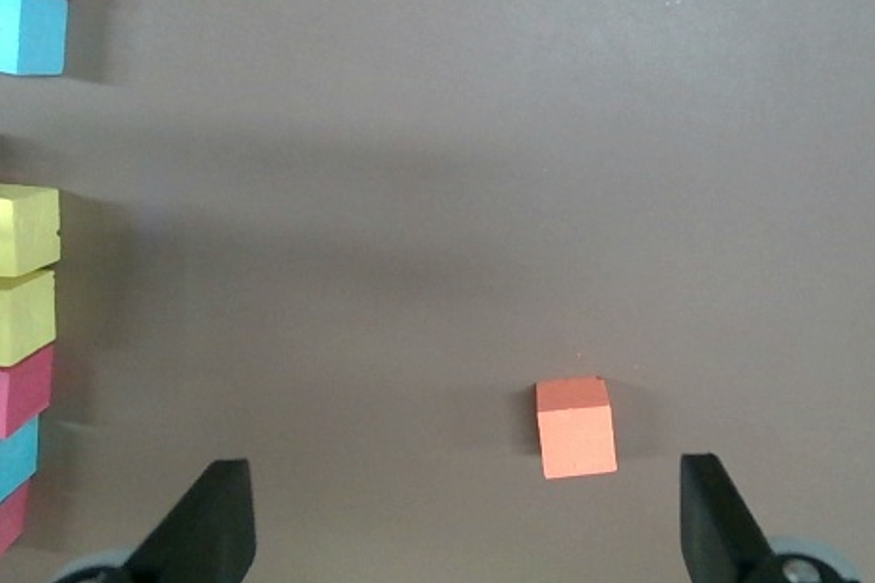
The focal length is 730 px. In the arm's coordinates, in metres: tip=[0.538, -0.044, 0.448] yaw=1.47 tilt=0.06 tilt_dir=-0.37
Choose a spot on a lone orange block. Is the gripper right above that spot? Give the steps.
Lone orange block: pixel (578, 429)
Where the gripper would land: (505, 178)
Offset right in the image ≈ 0.057 m
Offset up in the image ≈ -0.197 m
Image right, in the arm's axes = (cos(yaw), sin(yaw)) = (cos(1.47), sin(1.47)) = (0.101, 0.995)
Image up, in the arm's axes = (-sin(yaw), cos(yaw)) = (-0.995, 0.101)
Move = offset right * image right + offset up * image up = 0.057 * (0.101, 0.995) + (-0.197) * (-0.995, 0.101) = (0.202, 0.037) m
New position = tip + move = (0.538, -0.044) + (0.202, 0.037) = (0.740, -0.007) m
Length of the move = sqrt(0.202^2 + 0.037^2) = 0.205 m
Lined up (within 0.02 m)? 0.205 >= 0.02, so no
